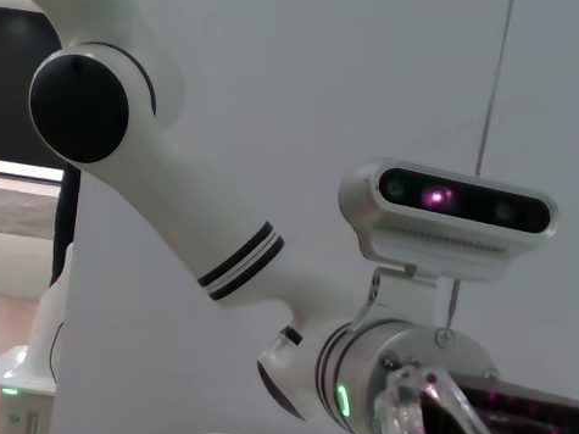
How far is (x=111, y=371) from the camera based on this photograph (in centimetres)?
73.0

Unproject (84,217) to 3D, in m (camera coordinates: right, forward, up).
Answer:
(-0.201, 0.720, -0.001)

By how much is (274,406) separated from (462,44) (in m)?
0.38

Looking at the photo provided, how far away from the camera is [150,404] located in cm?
72.8

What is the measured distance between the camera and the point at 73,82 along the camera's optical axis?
15.61 inches

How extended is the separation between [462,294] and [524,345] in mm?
73

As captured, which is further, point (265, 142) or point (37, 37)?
point (37, 37)

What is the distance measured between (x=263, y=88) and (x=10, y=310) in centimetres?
263.3

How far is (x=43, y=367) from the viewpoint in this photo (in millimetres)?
1842

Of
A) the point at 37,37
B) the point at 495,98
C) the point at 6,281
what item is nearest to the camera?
the point at 495,98

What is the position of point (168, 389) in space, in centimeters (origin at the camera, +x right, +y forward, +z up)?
(-11.9, 72.5, -17.0)

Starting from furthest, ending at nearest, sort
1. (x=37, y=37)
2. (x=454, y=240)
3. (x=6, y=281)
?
(x=37, y=37), (x=6, y=281), (x=454, y=240)

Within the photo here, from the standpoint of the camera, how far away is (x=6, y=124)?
16.628ft

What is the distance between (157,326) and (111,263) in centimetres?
7.6

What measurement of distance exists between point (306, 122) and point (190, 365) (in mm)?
261

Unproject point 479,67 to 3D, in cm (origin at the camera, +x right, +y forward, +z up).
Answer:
(17.1, 67.3, 13.4)

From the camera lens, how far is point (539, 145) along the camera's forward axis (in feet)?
2.22

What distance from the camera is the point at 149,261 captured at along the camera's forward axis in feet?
2.35

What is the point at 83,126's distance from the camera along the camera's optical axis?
0.40m

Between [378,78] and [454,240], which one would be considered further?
[378,78]

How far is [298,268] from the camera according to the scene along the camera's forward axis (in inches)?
17.23

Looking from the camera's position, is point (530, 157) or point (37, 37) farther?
point (37, 37)

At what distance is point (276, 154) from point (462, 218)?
1.149 feet
